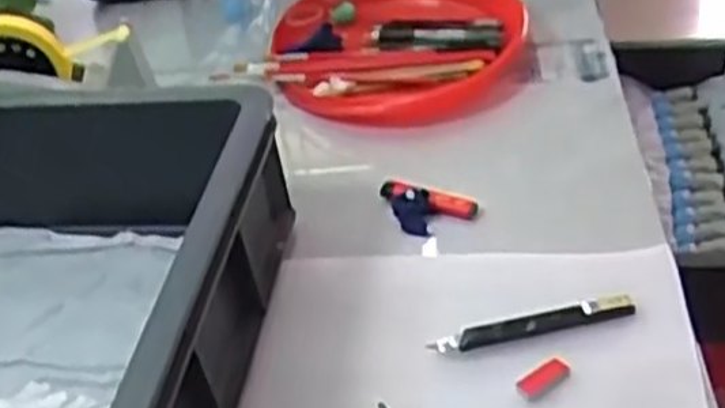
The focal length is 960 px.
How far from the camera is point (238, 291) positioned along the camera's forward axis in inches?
24.84

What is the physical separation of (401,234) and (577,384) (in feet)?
0.67

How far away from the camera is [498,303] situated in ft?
2.13

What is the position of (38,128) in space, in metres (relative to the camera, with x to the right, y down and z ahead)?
(-0.251, -0.059, 0.756)

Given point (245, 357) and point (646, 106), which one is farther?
point (646, 106)

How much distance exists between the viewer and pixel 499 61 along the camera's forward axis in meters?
0.90

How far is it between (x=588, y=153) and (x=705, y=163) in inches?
10.96

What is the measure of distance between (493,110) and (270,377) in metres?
0.36

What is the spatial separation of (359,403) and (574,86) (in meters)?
0.37

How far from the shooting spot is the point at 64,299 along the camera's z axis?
729 mm

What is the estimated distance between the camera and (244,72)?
94.1 centimetres

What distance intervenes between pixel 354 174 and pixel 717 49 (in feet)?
1.77

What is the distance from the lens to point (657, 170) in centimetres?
103.0

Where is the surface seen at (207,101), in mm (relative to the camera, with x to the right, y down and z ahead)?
(-111, -73, 690)

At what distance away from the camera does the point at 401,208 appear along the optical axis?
2.489 ft

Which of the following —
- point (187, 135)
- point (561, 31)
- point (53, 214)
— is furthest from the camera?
point (561, 31)

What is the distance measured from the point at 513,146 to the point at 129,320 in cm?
34.1

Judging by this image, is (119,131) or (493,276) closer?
(493,276)

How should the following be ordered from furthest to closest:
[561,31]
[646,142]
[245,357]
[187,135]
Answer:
[646,142], [561,31], [187,135], [245,357]

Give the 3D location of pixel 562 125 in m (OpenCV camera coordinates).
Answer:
(0.168, -0.066, 0.805)

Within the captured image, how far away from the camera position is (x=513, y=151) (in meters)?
0.81

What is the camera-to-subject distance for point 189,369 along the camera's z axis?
56.0 cm

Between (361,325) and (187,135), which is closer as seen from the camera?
(361,325)
